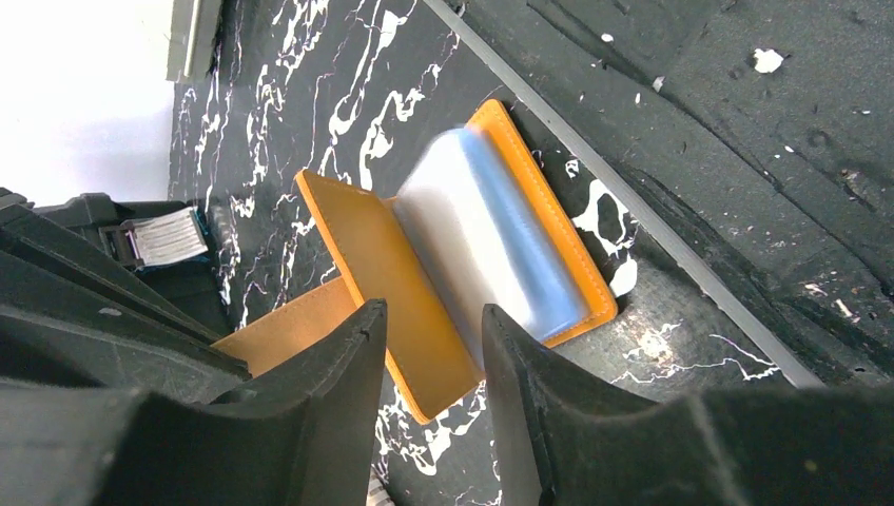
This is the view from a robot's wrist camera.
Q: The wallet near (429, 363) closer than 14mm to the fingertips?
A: no
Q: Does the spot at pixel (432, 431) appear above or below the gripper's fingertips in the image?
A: below
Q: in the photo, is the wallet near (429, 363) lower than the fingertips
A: yes
